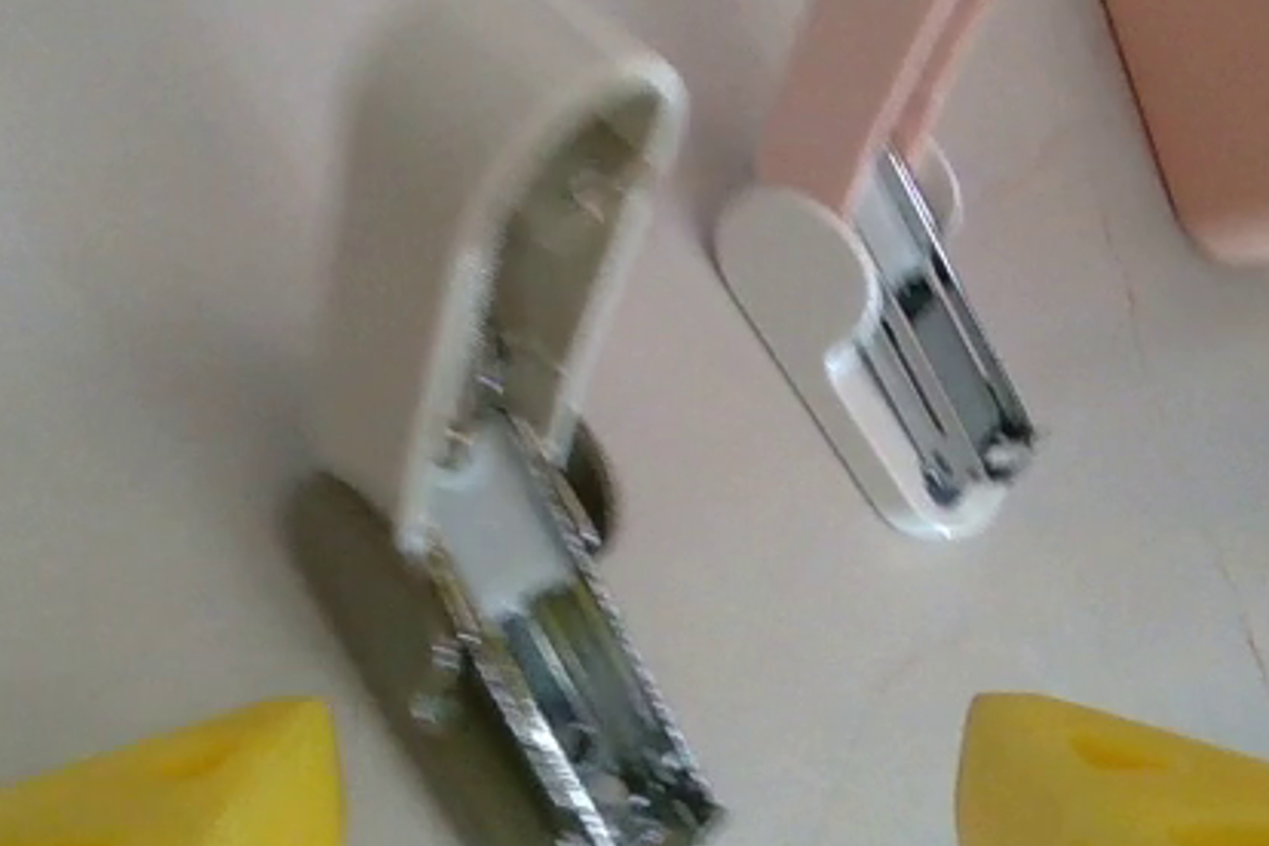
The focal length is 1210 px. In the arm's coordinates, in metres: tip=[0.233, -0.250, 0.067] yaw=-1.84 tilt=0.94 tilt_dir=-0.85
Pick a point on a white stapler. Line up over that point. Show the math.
White stapler: at (488, 464)
Spot straight below the gripper: (410, 737)
Gap right in the picture ≈ 0.003 m
Gap up in the picture ≈ 0.028 m
Picture right, in the arm's axes = (cos(yaw), sin(yaw)) = (cos(-1.84), sin(-1.84)) = (-0.266, -0.964)
Picture up, in the arm's axes = (-sin(yaw), cos(yaw)) = (0.964, -0.266)
Move = gap right * picture right + gap up * picture up = 0.003 * (-0.266, -0.964) + 0.028 * (0.964, -0.266) = (0.026, -0.010) m
Goal = tip + move = (0.233, -0.250) + (0.026, -0.010) = (0.259, -0.260) m
Distance to move = sqrt(0.026^2 + (-0.010)^2) = 0.028 m
Lined up before the move (within 0.02 m)? 0.028 >= 0.02, so no
